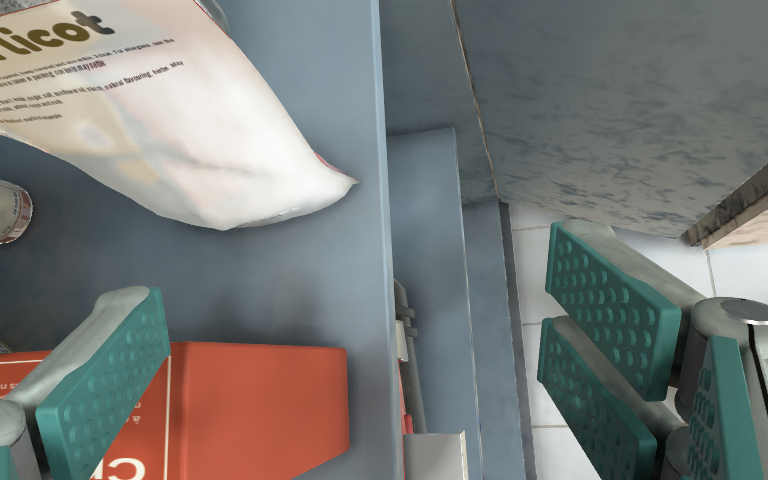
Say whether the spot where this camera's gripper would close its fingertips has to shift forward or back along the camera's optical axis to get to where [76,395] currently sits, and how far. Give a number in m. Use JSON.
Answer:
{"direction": "back", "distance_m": 0.035}

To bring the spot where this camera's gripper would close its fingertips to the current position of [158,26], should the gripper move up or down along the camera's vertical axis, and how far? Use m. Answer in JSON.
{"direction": "up", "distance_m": 0.087}

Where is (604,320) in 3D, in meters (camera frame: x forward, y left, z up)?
(0.108, -0.043, -0.016)

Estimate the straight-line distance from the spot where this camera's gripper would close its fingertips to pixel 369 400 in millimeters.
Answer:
184

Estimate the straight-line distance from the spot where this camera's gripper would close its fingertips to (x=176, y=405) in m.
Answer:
0.073

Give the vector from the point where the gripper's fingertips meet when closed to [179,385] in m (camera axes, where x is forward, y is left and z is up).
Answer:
(0.037, 0.056, -0.023)

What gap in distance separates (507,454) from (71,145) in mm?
987

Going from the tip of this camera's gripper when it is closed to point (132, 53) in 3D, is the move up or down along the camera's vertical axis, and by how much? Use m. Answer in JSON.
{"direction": "up", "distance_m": 0.084}

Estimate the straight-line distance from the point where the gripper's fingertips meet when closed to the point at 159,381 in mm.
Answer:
77

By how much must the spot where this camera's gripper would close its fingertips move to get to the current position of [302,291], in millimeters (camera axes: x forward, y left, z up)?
(195, 42, -9)

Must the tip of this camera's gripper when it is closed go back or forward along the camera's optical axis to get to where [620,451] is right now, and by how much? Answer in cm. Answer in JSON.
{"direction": "back", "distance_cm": 2.5}

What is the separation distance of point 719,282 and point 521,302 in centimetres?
37.0

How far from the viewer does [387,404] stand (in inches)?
11.71

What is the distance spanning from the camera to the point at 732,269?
3.434ft

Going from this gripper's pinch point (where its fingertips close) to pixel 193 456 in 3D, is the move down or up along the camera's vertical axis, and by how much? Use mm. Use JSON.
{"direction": "down", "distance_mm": 44}

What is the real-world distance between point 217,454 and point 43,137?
0.485 ft

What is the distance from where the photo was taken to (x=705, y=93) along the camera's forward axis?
0.529 m

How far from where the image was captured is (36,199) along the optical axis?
15.43 inches

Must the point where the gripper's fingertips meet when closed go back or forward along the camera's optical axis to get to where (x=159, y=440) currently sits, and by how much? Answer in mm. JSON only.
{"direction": "forward", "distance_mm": 35}

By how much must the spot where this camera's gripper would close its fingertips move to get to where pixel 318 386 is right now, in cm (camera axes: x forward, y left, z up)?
(13.5, 2.6, -4.9)
